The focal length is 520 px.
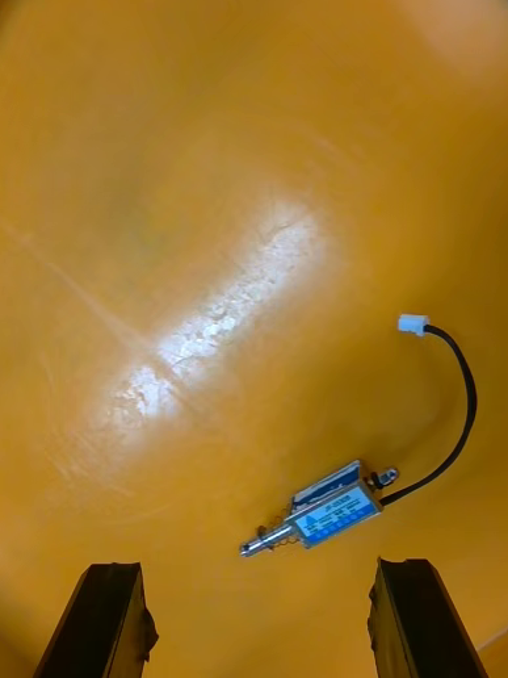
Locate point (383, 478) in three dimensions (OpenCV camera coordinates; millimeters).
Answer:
(44, 47, 173)

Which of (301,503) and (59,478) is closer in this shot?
(301,503)

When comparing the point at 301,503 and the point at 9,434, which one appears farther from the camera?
the point at 9,434

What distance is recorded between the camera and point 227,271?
0.557 ft

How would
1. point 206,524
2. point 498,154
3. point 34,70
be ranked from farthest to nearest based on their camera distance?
1. point 206,524
2. point 34,70
3. point 498,154

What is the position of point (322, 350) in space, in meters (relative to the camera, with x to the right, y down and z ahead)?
(0.022, 0.004, 0.169)

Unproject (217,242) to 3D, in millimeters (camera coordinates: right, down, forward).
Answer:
(-12, -31, 169)

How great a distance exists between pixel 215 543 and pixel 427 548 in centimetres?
7.6

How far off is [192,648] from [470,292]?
17.3 cm

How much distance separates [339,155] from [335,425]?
8.6 cm

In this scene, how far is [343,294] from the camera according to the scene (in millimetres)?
164

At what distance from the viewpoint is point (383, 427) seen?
0.170 m

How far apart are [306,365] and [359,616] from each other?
0.097 m

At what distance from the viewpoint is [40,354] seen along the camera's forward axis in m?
0.192

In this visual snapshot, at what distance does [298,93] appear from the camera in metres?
0.153

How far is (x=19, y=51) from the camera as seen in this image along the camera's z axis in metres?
0.169

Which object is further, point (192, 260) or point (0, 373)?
point (0, 373)

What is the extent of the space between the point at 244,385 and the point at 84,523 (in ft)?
0.293

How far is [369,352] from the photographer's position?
0.166 meters

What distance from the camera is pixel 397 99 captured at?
148mm

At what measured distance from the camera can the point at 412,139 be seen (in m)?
0.150

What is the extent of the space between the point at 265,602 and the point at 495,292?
0.139m

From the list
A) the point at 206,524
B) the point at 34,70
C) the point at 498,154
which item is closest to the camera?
the point at 498,154
